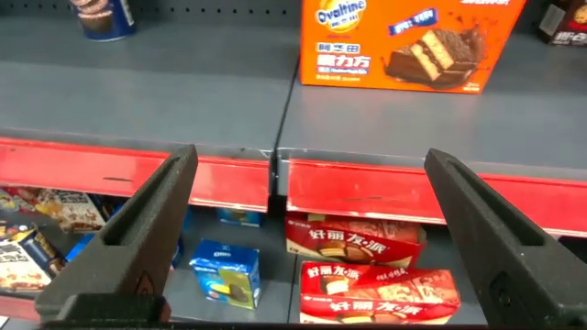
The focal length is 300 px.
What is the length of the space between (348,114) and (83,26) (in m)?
0.34

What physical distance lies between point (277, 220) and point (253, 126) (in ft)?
1.32

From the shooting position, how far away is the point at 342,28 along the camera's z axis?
0.23 meters

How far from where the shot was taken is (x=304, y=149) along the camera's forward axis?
0.20 meters

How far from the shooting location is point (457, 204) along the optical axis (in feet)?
0.32

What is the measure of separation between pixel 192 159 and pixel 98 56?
12.01 inches

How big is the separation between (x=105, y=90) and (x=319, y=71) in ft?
0.65

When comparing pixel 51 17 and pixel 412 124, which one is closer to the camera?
pixel 412 124

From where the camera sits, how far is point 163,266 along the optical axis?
88mm

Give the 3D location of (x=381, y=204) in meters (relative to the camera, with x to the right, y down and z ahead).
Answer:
(0.059, 0.026, 0.197)

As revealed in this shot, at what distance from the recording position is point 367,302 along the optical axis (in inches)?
16.00

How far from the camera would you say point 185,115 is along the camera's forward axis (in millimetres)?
237

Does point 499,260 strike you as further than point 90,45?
No

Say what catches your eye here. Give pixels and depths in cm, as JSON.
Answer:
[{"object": "orange wafer box", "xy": [403, 41], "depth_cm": 23.1}]

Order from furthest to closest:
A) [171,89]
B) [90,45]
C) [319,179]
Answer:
1. [90,45]
2. [171,89]
3. [319,179]

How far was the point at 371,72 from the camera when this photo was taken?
0.25 m

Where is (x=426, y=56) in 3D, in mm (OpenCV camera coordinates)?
(108, -88, 236)

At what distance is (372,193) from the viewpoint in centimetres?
19.6
